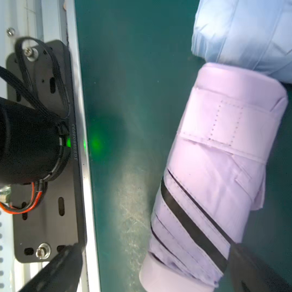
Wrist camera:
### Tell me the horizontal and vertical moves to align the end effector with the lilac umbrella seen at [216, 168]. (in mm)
The in-plane displacement between the gripper axis and the lilac umbrella seen at [216, 168] amounts to 40 mm right and 30 mm up.

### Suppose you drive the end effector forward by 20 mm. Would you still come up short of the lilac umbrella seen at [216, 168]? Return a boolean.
true

